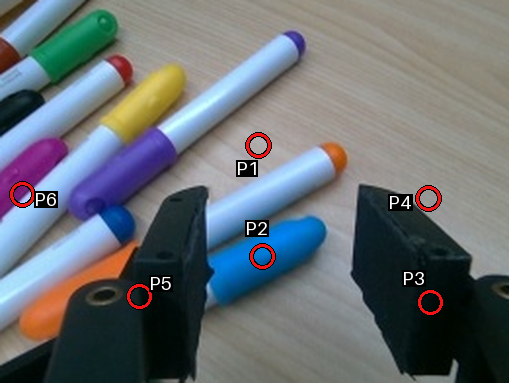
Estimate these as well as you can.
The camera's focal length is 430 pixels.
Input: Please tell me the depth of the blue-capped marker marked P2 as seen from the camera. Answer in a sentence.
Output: From the lens, the blue-capped marker marked P2 is about 14.9 centimetres away.
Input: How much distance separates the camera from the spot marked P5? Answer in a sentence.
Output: Along the camera's viewing axis, the spot marked P5 is 6.9 centimetres out.
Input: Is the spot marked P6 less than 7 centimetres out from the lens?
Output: no
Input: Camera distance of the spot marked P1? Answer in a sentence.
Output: In this image, the depth of the spot marked P1 is roughly 19.3 centimetres.
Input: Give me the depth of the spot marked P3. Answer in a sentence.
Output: Relative to the camera, the spot marked P3 sits at a depth of 7.4 centimetres.
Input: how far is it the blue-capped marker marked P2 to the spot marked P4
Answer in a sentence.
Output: The distance from the blue-capped marker marked P2 to the spot marked P4 is 7.9 centimetres.
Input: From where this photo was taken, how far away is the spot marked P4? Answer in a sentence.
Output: The z-distance from the camera to the spot marked P4 is 18.0 centimetres.
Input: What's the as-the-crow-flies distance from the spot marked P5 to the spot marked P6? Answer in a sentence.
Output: The 3D distance between the spot marked P5 and the spot marked P6 comes to 12.1 centimetres.
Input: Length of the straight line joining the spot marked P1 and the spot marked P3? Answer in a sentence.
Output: The distance of the spot marked P1 from the spot marked P3 is about 12.9 centimetres.
